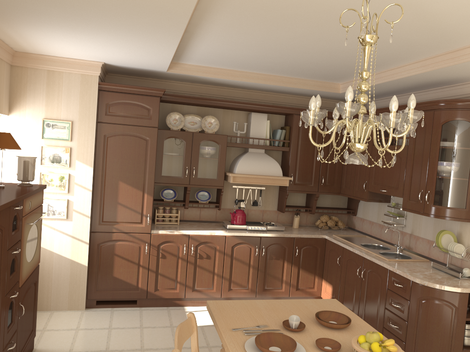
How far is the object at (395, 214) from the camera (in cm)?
437.8
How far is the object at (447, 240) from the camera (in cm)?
358.0
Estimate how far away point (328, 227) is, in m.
5.20
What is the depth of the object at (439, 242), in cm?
359.8
